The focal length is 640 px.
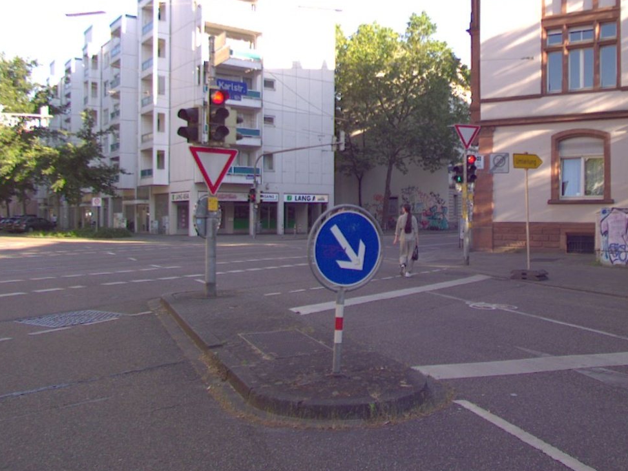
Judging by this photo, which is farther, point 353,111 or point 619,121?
point 353,111

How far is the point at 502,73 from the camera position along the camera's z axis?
76.1 feet

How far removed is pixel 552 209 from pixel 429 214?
42.1 m

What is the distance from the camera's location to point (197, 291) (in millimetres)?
12379

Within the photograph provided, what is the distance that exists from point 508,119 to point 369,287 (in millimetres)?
12369

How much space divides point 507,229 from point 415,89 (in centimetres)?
3414

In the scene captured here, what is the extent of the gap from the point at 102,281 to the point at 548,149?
1559 cm

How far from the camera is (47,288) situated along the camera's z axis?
12958 mm

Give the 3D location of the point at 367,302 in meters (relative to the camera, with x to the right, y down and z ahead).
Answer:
(0.91, 1.06, 10.67)

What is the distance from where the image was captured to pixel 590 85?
85.6ft

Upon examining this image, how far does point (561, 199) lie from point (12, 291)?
686 inches

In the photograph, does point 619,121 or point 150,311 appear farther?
point 619,121

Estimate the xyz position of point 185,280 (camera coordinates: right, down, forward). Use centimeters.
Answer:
(-274, 93, 1460)

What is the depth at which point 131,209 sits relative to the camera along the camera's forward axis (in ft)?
196

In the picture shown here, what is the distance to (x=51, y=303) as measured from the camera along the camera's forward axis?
10.7 metres

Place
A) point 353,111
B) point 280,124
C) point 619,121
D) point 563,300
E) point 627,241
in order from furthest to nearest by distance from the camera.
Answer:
point 353,111 → point 280,124 → point 619,121 → point 627,241 → point 563,300

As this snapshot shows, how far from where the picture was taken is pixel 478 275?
16.2 meters

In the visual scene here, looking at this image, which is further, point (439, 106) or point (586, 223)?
point (439, 106)

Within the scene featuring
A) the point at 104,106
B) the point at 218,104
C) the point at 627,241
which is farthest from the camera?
the point at 104,106

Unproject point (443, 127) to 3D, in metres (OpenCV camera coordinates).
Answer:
(11.11, -8.99, 53.89)

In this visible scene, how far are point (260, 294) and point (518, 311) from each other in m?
4.63

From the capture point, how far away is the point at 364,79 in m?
54.9

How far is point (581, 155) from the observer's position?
21.8m
